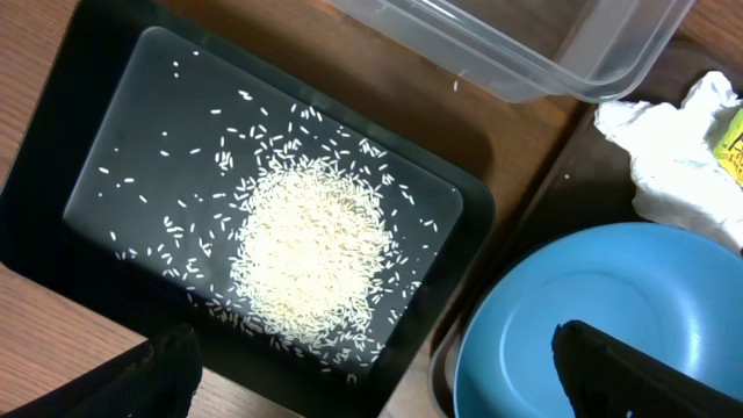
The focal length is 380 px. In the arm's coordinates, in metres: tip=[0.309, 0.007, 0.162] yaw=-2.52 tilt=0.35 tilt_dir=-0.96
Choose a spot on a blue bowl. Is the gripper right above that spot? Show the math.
Blue bowl: pixel (641, 279)
Spot straight below the gripper: (371, 231)
Offset right in the image ≈ 0.187 m
Offset up in the image ≈ -0.029 m
Image right, in the arm's axes = (cos(yaw), sin(yaw)) = (cos(-2.52), sin(-2.52)) = (-0.813, -0.582)
Image up, in the arm's axes = (-sin(yaw), cos(yaw)) = (0.582, -0.813)
Move = offset right × image right + offset up × image up = 0.187 × (-0.813, -0.582) + (-0.029) × (0.582, -0.813) = (-0.169, -0.085) m
Target = tip + move = (0.309, 0.007) + (-0.169, -0.085) = (0.140, -0.078) m
Distance to move = √((-0.169)² + (-0.085)²) = 0.189 m
Lined up (within 0.02 m)? 0.189 ≥ 0.02, so no
